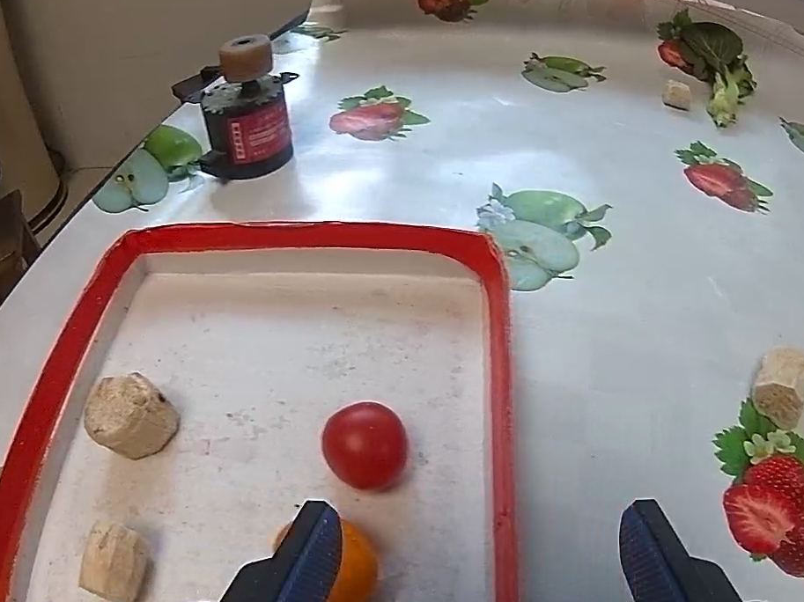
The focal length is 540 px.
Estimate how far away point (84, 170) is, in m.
1.591
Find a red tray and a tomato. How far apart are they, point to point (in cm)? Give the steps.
Red tray: pixel (503, 409), depth ≈ 20.1 cm
Tomato: pixel (364, 446), depth ≈ 18.8 cm
Gap across the image ≈ 5.1 cm
Depth gap = 20.1 - 18.8 = 1.3 cm
Distance = sqrt(gap across the image^2 + depth gap^2) = sqrt(5.1^2 + 1.3^2) = 5.3 cm
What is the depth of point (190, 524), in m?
0.187
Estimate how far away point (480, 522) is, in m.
0.201
